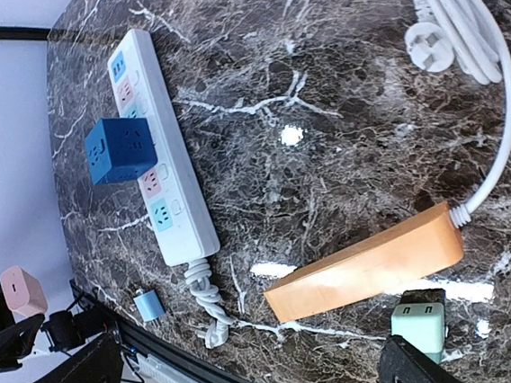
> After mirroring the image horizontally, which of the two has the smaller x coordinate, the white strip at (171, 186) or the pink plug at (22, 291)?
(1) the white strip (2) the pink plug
1
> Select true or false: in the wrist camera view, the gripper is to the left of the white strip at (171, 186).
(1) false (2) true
1
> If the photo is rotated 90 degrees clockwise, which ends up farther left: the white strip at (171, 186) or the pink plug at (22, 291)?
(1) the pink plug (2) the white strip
1
